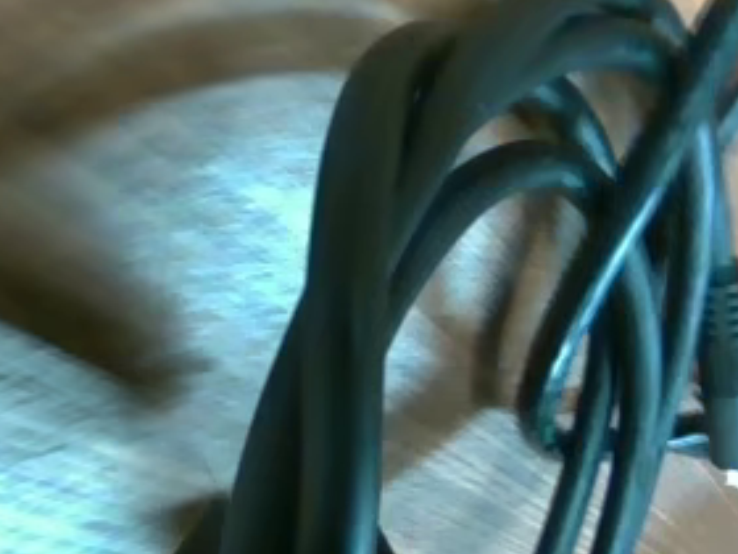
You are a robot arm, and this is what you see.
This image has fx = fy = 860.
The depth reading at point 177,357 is 0.101 m.
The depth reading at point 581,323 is 0.127 m.
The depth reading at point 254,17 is 0.084 m.
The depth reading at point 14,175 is 0.078 m.
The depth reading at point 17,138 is 0.076 m.
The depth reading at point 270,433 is 0.071 m.
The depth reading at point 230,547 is 0.071 m.
